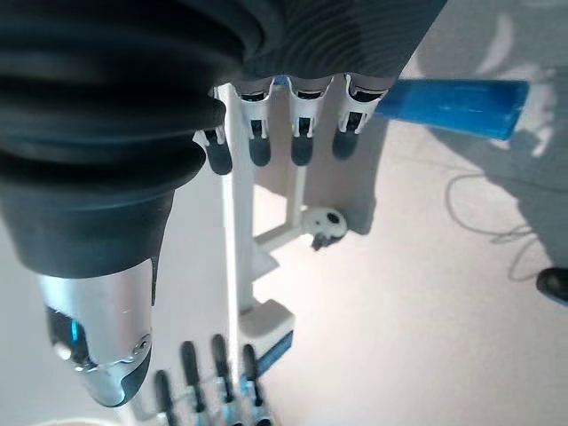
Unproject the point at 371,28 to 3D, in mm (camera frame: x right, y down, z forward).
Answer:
(27, -53, 75)

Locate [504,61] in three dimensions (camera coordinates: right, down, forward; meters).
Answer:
(0.319, -0.226, 0.378)

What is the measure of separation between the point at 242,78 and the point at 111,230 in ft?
0.205

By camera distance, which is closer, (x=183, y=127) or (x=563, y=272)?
(x=183, y=127)

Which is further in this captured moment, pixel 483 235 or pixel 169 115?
pixel 483 235

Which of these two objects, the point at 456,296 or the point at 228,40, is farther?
the point at 456,296

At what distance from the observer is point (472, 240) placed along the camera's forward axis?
1.635 feet

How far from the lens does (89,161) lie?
0.055 m

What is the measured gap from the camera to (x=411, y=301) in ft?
2.061

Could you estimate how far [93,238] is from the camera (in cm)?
7.3

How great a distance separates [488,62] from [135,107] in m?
0.517

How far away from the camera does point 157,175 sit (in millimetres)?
65

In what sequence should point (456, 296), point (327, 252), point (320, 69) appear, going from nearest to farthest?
point (320, 69) → point (456, 296) → point (327, 252)

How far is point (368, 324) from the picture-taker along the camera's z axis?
0.740m

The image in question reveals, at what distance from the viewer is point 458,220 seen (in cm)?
50.0

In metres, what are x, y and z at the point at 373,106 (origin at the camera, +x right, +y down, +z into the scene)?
(0.044, -0.052, 0.119)

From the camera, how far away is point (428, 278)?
1.901ft

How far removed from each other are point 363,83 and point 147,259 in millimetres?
98

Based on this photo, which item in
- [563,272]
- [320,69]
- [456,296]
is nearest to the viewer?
[320,69]

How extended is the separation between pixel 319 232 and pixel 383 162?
228mm

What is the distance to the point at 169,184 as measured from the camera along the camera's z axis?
0.226ft

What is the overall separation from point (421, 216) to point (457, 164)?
0.373 feet

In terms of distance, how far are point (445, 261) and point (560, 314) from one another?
0.180 metres
